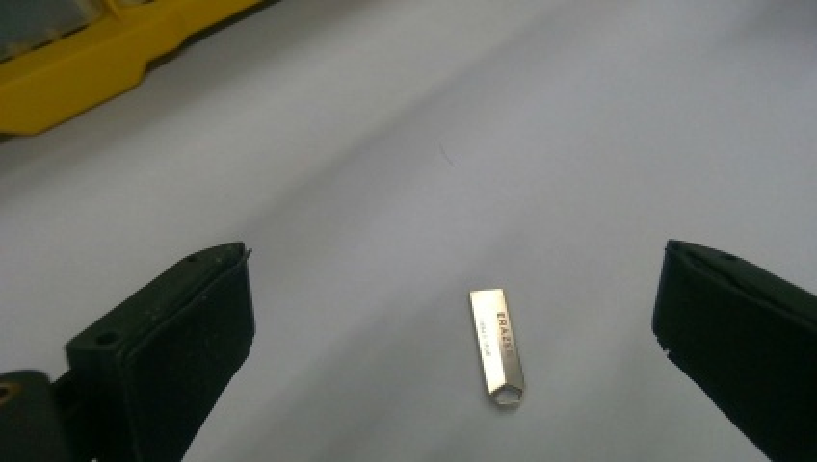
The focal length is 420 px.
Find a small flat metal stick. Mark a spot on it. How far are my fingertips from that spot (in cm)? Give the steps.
Where the fingertips would meet: at (444, 258), depth ≈ 11.4 cm
Small flat metal stick: at (496, 345), depth ≈ 13.6 cm
Ahead = object depth - fingertip depth = 13.6 - 11.4 = 2.2 cm
Right of the fingertips ≈ 1.9 cm
Down from the fingertips ≈ 3.0 cm
Straight-line distance = √(ahead² + right² + down²) = √(2.2² + 1.9² + 3.0²) = 4.2 cm
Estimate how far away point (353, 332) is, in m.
0.14
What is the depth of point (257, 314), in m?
0.14
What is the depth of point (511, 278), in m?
0.15
